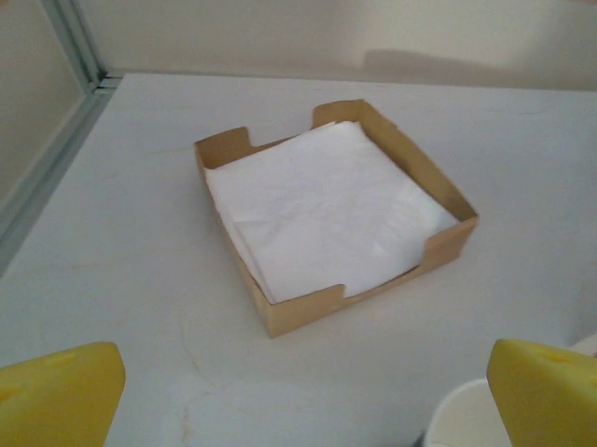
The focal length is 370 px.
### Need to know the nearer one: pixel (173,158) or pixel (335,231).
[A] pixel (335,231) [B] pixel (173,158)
A

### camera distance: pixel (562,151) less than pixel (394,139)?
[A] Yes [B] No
B

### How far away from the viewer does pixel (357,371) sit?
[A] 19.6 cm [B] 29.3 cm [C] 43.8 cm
B

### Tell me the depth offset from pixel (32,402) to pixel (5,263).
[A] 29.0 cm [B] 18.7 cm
A

